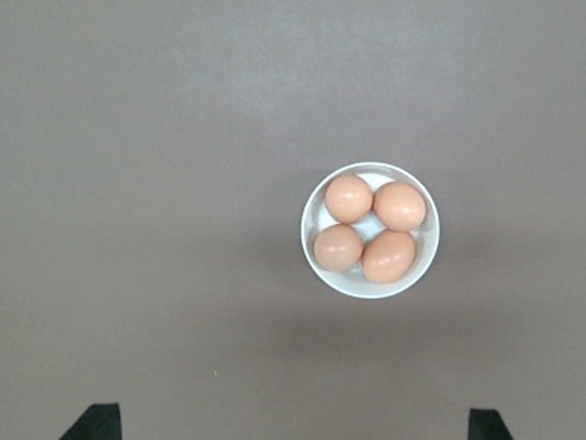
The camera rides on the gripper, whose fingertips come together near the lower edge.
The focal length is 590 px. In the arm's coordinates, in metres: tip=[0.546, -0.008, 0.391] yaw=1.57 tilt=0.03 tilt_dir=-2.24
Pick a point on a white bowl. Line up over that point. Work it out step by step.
White bowl: at (376, 174)
Going straight down, the gripper lands at: (330, 235)
Error right in the picture ≈ 0.041 m
Error up in the picture ≈ 0.050 m
Picture right, in the arm's axes = (cos(yaw), sin(yaw)) = (cos(1.57), sin(1.57)) = (0.001, 1.000)
Picture up, in the arm's axes = (-sin(yaw), cos(yaw)) = (-1.000, 0.001)
Move = error right · picture right + error up · picture up = 0.041 · (0.001, 1.000) + 0.050 · (-1.000, 0.001) = (-0.050, 0.041) m
Target = tip + move = (0.546, -0.008) + (-0.050, 0.041) = (0.496, 0.033) m
Distance to move = √((-0.050)² + 0.041²) = 0.065 m
Lined up already (within 0.02 m)? 0.065 ≥ 0.02, so no
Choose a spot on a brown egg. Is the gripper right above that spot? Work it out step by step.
Brown egg: at (390, 253)
Going straight down, the gripper lands at: (330, 235)
Error right in the picture ≈ 0.051 m
Error up in the picture ≈ -0.017 m
Picture right, in the arm's axes = (cos(yaw), sin(yaw)) = (cos(1.57), sin(1.57)) = (0.001, 1.000)
Picture up, in the arm's axes = (-sin(yaw), cos(yaw)) = (-1.000, 0.001)
Move = error right · picture right + error up · picture up = 0.051 · (0.001, 1.000) + (-0.017) · (-1.000, 0.001) = (0.017, 0.051) m
Target = tip + move = (0.546, -0.008) + (0.017, 0.051) = (0.563, 0.043) m
Distance to move = √(0.017² + 0.051²) = 0.054 m
Lined up (within 0.02 m)? 0.054 ≥ 0.02, so no
